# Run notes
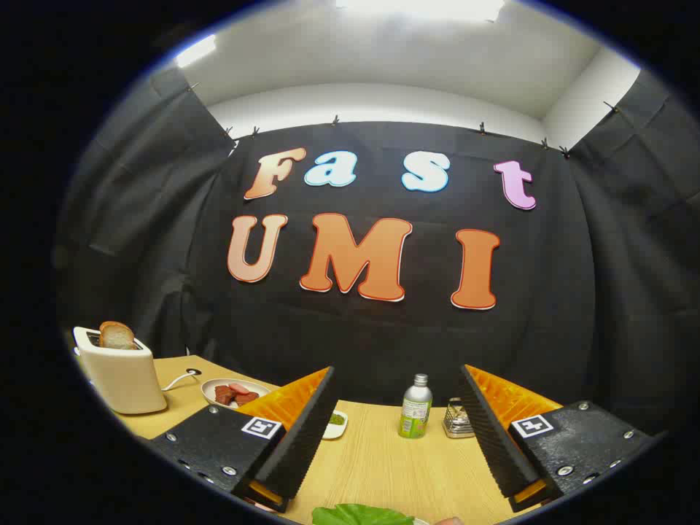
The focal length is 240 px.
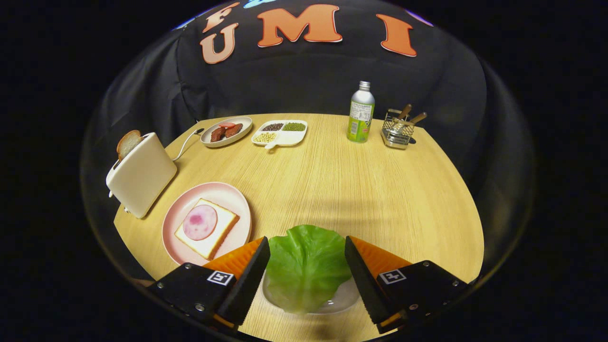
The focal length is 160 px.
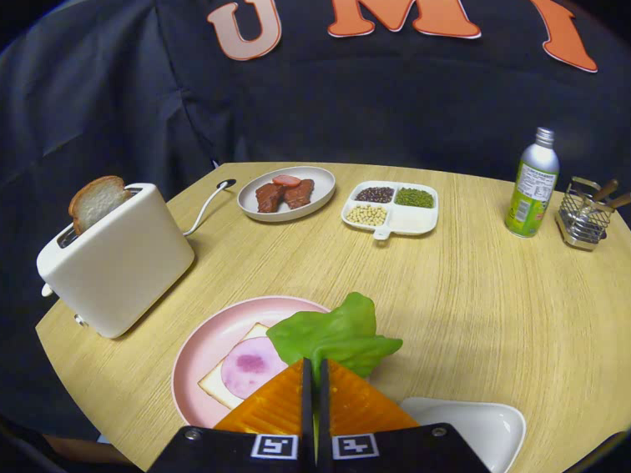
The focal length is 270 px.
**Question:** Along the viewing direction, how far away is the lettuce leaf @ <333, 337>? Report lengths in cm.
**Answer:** About 15.2 centimeters.

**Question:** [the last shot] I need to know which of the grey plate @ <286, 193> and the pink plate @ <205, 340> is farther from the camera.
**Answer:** The grey plate.

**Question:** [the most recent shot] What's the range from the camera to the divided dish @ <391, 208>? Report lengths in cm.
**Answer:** About 43.0 centimeters.

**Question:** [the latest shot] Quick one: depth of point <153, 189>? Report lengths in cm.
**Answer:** About 32.2 centimeters.

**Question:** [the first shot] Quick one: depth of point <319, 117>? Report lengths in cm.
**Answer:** About 137.6 centimeters.

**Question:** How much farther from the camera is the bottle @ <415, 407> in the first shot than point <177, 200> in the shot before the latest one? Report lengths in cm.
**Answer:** 12.2 centimeters.

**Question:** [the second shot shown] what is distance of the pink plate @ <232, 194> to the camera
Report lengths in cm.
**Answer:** About 26.6 centimeters.

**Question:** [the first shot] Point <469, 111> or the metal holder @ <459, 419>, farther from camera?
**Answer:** Point <469, 111>.

